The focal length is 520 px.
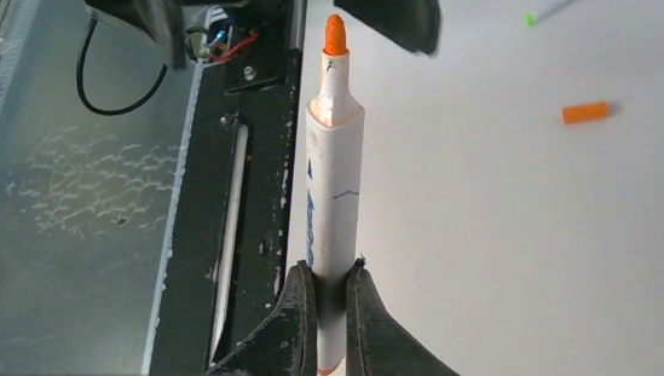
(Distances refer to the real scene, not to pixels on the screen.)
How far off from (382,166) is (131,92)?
348 mm

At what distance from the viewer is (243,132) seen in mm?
523

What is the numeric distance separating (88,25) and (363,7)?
0.629 m

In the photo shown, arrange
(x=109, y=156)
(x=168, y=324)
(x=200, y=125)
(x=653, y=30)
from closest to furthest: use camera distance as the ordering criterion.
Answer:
1. (x=653, y=30)
2. (x=168, y=324)
3. (x=200, y=125)
4. (x=109, y=156)

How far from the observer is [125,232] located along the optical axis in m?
0.528

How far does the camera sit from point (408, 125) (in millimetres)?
452

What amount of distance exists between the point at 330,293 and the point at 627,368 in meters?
0.274

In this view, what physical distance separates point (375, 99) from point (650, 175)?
229 millimetres

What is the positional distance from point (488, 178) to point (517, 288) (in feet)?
0.294

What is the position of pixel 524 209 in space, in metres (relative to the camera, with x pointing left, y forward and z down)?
(-0.140, 0.378, 0.016)

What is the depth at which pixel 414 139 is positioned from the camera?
17.41 inches

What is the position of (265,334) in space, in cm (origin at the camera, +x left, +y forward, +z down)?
(1.2, 9.5, 2.7)

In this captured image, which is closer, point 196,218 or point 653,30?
point 653,30

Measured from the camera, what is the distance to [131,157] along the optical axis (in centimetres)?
57.4

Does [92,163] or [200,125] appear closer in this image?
[200,125]

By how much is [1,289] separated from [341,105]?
1.963ft

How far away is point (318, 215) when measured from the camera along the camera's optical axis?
12.2 centimetres

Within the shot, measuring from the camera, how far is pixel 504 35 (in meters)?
0.453

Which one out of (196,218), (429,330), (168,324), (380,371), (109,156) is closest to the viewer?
(380,371)

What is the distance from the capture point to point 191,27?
0.628 meters

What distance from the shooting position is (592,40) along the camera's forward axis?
41.8cm

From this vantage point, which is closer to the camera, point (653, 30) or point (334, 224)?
point (334, 224)

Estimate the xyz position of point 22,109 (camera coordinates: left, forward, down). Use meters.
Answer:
(0.416, 0.709, -0.105)
